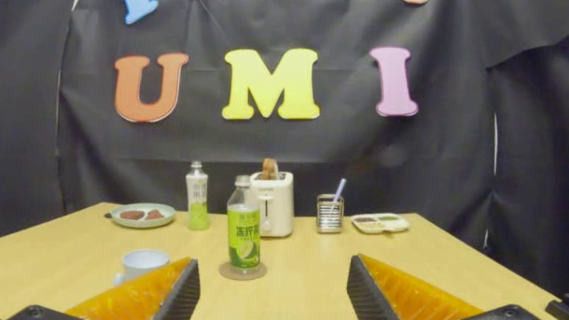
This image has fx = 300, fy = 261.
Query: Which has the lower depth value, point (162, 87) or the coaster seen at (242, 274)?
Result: coaster seen at (242, 274)
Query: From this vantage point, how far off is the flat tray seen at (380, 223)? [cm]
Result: 81.7
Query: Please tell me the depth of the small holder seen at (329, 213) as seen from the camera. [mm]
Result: 817
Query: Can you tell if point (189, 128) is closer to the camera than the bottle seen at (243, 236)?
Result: Nope.
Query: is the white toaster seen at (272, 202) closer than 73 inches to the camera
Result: Yep.
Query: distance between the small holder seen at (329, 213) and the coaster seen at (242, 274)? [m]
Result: 0.357
